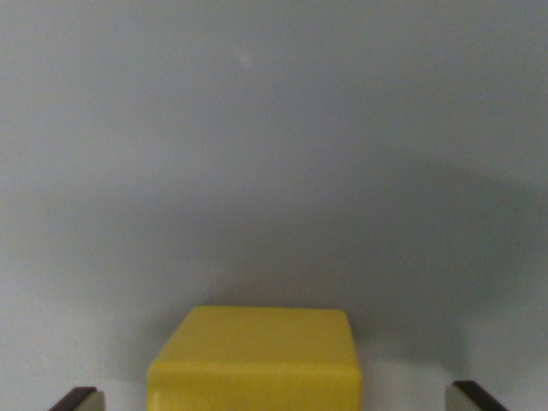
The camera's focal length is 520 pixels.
The camera is separated from the spot at pixel 259,41 by 14.8 centimeters.
The distance between the camera and the spot at pixel 331,313 comes out to 14.6 centimeters.
A string stretched from the spot at pixel 0,265 to the spot at pixel 168,292 would measure 5.0 centimeters.
